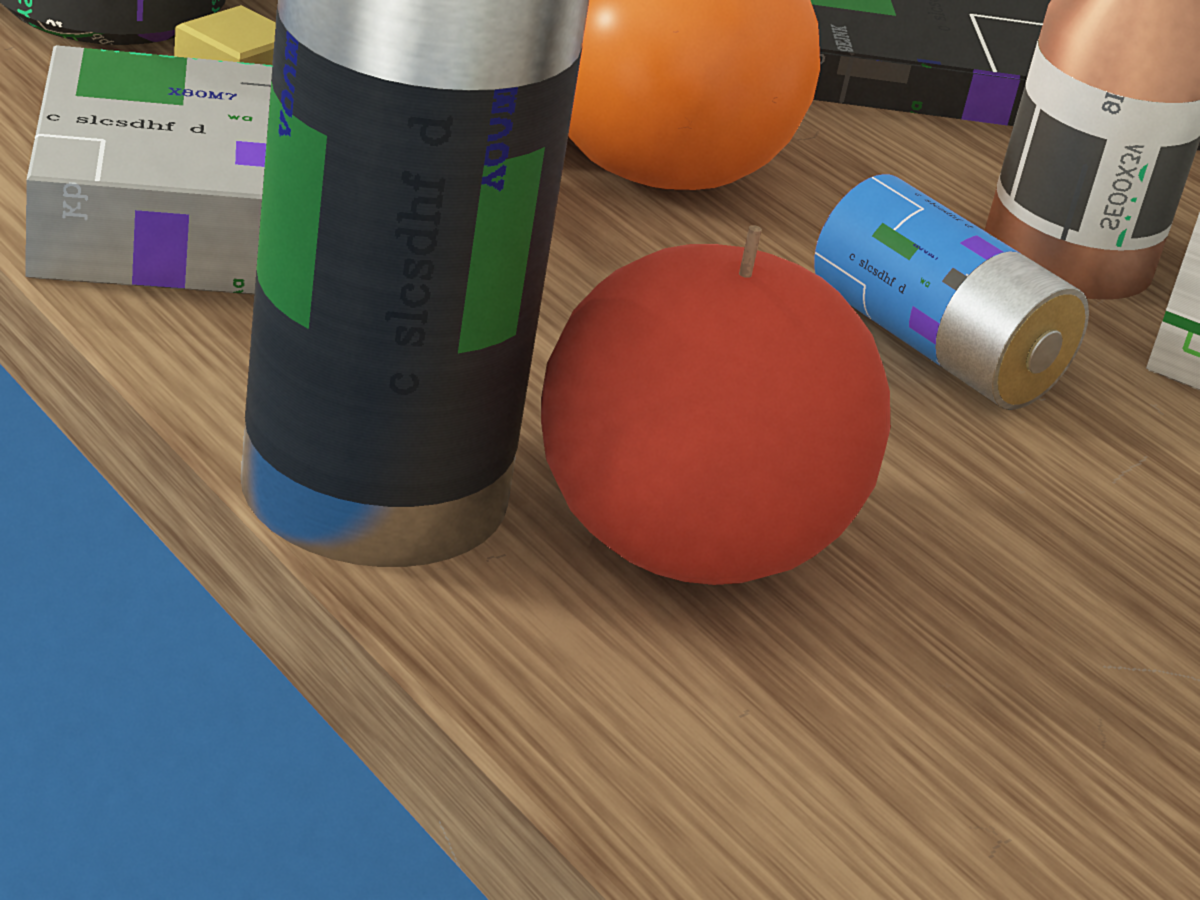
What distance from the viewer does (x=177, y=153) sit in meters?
0.517

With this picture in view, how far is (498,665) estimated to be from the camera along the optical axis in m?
0.424

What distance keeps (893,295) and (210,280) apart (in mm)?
162

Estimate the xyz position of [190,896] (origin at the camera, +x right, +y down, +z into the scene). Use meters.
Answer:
(-0.258, 0.281, 1.400)

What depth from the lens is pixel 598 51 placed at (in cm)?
56.1

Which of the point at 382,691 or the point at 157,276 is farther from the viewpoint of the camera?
the point at 157,276

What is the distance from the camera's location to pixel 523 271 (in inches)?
16.51

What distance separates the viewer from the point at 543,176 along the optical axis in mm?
410

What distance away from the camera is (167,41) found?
62.8 cm

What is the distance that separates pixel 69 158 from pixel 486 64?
0.159 meters

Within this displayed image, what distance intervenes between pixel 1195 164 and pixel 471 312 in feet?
1.081

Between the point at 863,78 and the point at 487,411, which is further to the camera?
the point at 863,78

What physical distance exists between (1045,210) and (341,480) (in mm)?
230

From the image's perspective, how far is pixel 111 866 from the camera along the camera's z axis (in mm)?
1410

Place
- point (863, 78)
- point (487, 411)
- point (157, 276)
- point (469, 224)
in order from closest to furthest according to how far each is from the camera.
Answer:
point (469, 224), point (487, 411), point (157, 276), point (863, 78)

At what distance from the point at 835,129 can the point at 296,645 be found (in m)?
0.274

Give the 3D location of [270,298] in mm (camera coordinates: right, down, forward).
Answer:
(-63, -29, 424)

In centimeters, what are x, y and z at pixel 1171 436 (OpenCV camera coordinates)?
(13.7, -0.3, 53.3)

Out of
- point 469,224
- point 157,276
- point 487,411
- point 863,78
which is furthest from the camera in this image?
point 863,78

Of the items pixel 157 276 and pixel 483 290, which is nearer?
pixel 483 290

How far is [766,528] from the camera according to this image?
424mm

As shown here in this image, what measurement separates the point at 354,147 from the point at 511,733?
110 millimetres

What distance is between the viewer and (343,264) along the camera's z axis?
407mm
